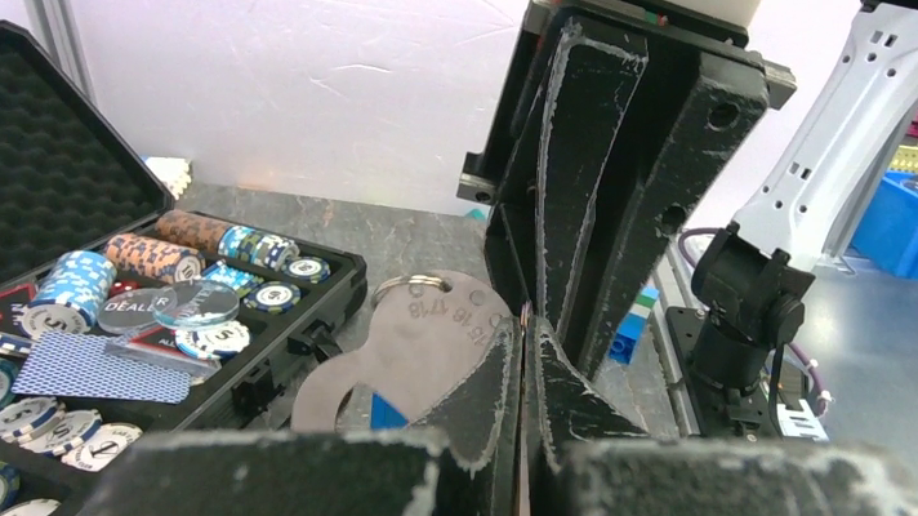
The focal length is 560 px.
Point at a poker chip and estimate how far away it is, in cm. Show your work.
Pixel: (275, 297)
Edge pixels: (252, 293), (297, 302)
Size in pixels = √((297 - 252)² + (302 - 293)²) = 46 px
True size ≈ 3.7 cm
Distance from the camera = focal length · true size / size in pixels = 560 · 3.7 / 46 = 45.0 cm
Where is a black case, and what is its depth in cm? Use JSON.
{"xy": [70, 190], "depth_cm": 49.7}
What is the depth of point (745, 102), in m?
0.144
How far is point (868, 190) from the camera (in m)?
0.748
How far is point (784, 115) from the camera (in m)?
0.714
